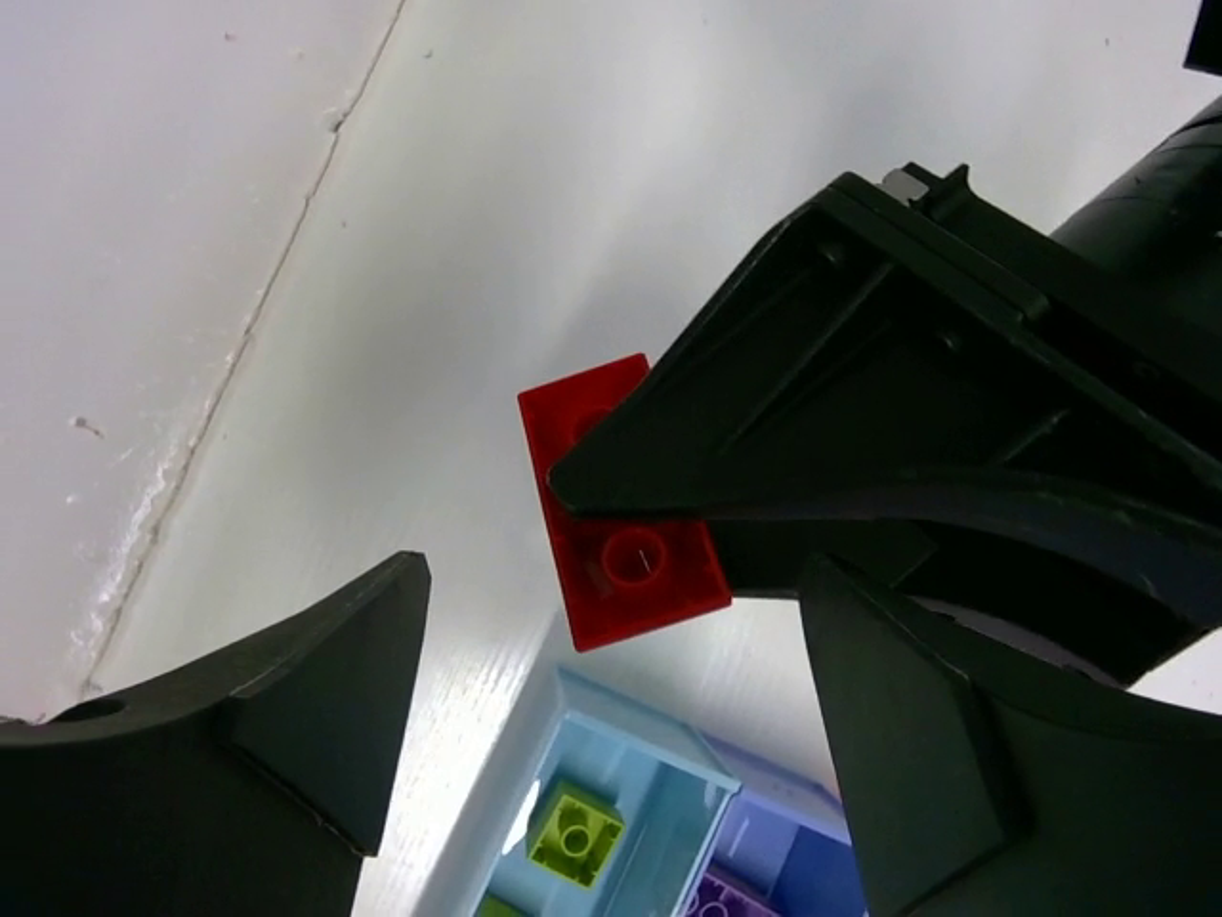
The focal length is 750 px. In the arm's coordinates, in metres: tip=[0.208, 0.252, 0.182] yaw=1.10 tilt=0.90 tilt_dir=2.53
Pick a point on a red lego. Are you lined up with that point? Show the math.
Red lego: at (634, 577)
Going straight down, the gripper lands at: (609, 576)
Offset right in the image ~ 0.005 m
Offset up in the image ~ -0.001 m
Image right, in the arm's axes = (cos(yaw), sin(yaw)) = (cos(1.10), sin(1.10)) = (0.454, 0.891)
Image up, in the arm's axes = (-sin(yaw), cos(yaw)) = (-0.891, 0.454)
Move = offset right * image right + offset up * image up = 0.005 * (0.454, 0.891) + (-0.001) * (-0.891, 0.454) = (0.003, 0.004) m
Target = tip + move = (0.208, 0.252) + (0.003, 0.004) = (0.211, 0.256) m
Length of the move = sqrt(0.003**2 + 0.004**2) = 0.005 m
Lined up (within 0.02 m)? 0.005 < 0.02, so yes
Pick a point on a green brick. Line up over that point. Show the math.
Green brick: at (575, 835)
Going straight down, the gripper lands at: (609, 576)
Offset right in the image ~ 0.014 m (measured in the arm's xy plane; from this camera angle, the point appears left of the landing spot)
Offset up in the image ~ -0.134 m
Image right, in the arm's axes = (cos(yaw), sin(yaw)) = (cos(1.10), sin(1.10)) = (0.454, 0.891)
Image up, in the arm's axes = (-sin(yaw), cos(yaw)) = (-0.891, 0.454)
Move = offset right * image right + offset up * image up = 0.014 * (0.454, 0.891) + (-0.134) * (-0.891, 0.454) = (0.126, -0.048) m
Target = tip + move = (0.208, 0.252) + (0.126, -0.048) = (0.334, 0.204) m
Length of the move = sqrt(0.126**2 + (-0.048)**2) = 0.135 m
Lined up before moving (within 0.02 m)? 0.135 >= 0.02, so no
